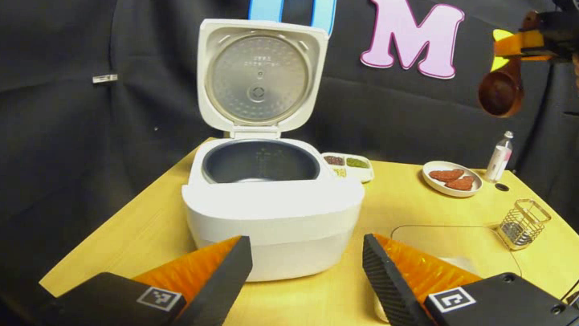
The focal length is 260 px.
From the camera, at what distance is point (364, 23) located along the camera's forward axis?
0.681 meters

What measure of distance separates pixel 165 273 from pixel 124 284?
1.06 inches

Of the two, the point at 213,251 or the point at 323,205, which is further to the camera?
the point at 323,205

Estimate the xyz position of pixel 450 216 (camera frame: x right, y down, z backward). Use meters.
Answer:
(0.403, 0.173, -0.555)

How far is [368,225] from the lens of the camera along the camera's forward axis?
21.00 inches

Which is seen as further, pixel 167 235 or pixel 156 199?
pixel 156 199

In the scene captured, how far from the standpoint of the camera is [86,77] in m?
0.622

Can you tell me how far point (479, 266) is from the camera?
0.372 meters

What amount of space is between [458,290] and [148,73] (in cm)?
101.9

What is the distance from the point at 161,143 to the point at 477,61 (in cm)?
127.9

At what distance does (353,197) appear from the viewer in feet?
1.022

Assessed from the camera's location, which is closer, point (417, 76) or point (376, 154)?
point (417, 76)

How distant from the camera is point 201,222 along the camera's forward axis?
27.4cm

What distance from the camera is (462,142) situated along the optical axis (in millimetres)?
837

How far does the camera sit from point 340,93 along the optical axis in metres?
0.805

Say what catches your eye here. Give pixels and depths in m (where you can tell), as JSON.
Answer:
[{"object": "open rice cooker", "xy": [271, 206], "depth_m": 0.288}, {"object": "wire chopstick holder", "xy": [523, 222]}]

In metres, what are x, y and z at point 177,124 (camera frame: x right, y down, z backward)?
(-0.431, -0.156, -0.912)

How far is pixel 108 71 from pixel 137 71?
4.73 inches
